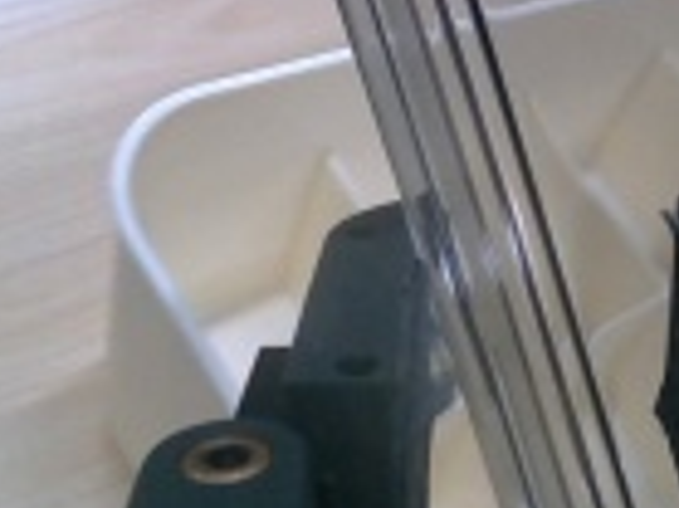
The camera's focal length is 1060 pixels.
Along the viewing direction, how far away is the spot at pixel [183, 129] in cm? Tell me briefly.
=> Its depth is about 19.5cm.
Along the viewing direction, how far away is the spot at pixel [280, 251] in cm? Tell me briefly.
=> Its depth is about 25.2cm.
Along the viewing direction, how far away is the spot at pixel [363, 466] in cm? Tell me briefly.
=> Its depth is about 7.7cm.
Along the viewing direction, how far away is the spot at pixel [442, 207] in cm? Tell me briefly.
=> Its depth is about 8.9cm.
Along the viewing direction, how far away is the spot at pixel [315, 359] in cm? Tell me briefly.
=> Its depth is about 8.1cm.
